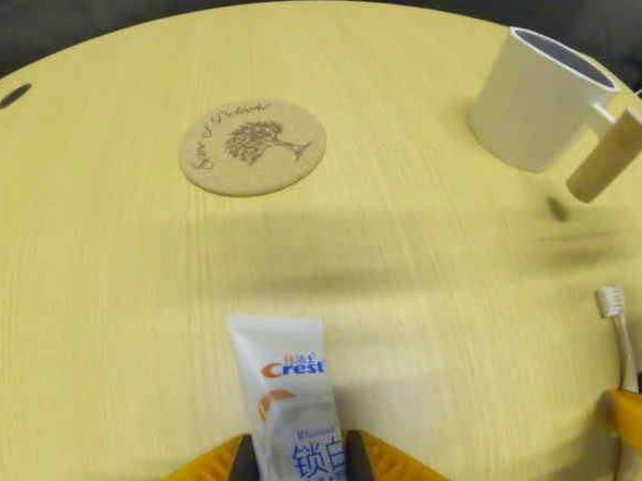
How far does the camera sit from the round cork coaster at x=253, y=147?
23 centimetres
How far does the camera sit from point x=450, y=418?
15 centimetres
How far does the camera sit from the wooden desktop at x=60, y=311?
16 centimetres
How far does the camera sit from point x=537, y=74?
17 centimetres
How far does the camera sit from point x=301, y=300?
17 centimetres
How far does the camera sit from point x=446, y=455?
14 centimetres
